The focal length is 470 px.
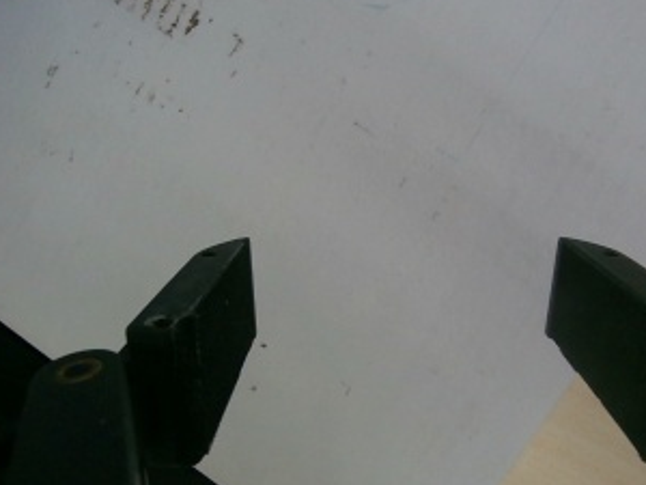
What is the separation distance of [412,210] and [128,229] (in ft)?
0.60

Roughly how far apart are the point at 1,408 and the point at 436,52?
0.38 meters

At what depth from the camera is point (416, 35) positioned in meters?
0.27

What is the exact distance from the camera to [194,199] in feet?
0.99

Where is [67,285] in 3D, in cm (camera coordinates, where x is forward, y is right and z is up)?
(32.3, -16.8, -2.9)

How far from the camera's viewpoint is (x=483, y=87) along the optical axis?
0.862ft

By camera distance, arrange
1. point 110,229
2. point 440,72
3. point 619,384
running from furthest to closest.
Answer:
point 110,229
point 440,72
point 619,384

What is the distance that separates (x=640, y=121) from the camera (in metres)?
0.24

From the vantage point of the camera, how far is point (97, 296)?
31.8 centimetres

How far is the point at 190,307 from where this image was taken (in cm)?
7.5

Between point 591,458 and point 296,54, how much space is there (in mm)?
294

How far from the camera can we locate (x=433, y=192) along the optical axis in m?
0.27

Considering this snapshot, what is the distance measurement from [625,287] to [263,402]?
0.25 metres

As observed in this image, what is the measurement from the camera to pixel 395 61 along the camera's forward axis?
0.900ft

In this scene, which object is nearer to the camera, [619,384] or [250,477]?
[619,384]

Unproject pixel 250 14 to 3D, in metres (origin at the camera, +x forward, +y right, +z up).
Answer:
(0.294, -0.044, 0.142)

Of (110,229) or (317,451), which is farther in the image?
(110,229)

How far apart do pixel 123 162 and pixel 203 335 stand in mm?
268

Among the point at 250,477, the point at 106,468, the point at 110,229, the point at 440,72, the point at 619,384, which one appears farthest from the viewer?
the point at 110,229

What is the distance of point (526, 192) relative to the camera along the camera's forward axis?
0.26 m

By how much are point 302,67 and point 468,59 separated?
9.9 centimetres

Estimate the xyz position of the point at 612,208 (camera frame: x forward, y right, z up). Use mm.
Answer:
(247, 161, 19)

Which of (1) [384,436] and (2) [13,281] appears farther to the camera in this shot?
(2) [13,281]
